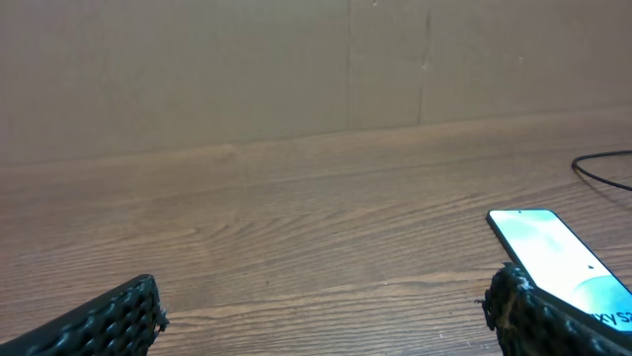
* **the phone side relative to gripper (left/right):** right
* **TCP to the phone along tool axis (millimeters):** 184
